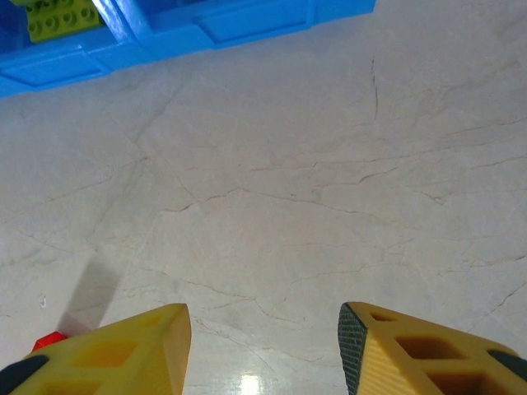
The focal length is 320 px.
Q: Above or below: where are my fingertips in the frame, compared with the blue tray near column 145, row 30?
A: In the frame, the fingertips are below the blue tray near column 145, row 30.
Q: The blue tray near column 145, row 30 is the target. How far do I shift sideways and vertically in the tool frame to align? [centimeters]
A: Shift 7.4 cm to the left and 7.8 cm up.
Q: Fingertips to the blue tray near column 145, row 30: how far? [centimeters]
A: My estimate: 19.3 cm.
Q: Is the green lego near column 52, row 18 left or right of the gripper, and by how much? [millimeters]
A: 166 mm to the left.
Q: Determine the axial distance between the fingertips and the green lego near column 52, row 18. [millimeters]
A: 221 mm in the pointing direction.
